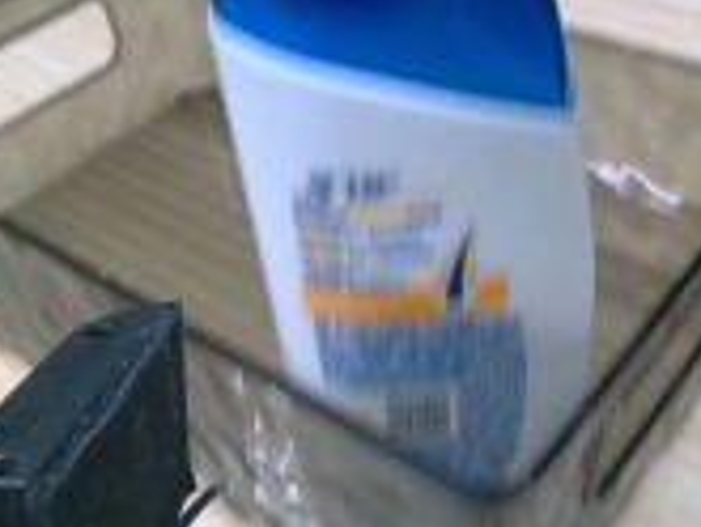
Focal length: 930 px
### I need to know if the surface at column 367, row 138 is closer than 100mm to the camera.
no

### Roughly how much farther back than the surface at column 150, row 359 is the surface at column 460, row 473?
74mm

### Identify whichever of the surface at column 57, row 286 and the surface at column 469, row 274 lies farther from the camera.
the surface at column 57, row 286

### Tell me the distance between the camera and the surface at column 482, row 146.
139mm

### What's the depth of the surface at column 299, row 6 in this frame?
132mm

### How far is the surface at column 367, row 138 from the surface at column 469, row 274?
29mm

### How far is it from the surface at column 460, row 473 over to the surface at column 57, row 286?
121mm

